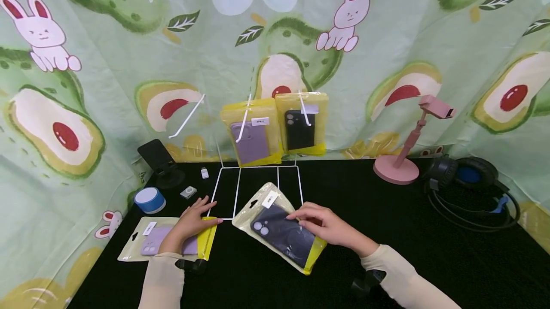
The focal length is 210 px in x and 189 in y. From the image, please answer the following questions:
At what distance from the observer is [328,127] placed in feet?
1.968

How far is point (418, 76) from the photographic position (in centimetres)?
50.2

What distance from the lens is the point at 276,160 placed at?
575mm

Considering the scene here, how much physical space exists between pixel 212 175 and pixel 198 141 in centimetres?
12.7

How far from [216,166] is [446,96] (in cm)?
67.0

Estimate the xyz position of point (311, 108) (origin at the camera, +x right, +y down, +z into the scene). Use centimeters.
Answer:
(8.6, -11.7, 48.8)

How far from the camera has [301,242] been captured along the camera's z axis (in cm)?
42.4

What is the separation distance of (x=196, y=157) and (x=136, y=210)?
236mm

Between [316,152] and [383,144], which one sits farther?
[383,144]

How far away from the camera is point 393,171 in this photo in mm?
636

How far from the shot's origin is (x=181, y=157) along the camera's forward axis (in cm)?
71.0

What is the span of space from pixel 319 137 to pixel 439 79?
31.3cm

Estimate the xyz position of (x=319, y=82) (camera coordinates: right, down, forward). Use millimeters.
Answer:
(112, -198, 521)

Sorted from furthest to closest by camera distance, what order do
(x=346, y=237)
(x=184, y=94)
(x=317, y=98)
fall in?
(x=184, y=94), (x=317, y=98), (x=346, y=237)

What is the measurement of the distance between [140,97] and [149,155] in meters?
0.176

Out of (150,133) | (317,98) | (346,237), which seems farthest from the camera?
(150,133)

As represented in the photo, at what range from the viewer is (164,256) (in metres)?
0.411

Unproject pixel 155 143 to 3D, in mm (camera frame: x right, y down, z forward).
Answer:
(-337, -35, 602)

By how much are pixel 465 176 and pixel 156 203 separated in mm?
835

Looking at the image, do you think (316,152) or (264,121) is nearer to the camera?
(264,121)

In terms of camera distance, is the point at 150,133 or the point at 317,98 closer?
the point at 317,98

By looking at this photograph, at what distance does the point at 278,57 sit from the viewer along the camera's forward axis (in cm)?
45.3

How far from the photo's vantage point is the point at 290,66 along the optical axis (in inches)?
18.29
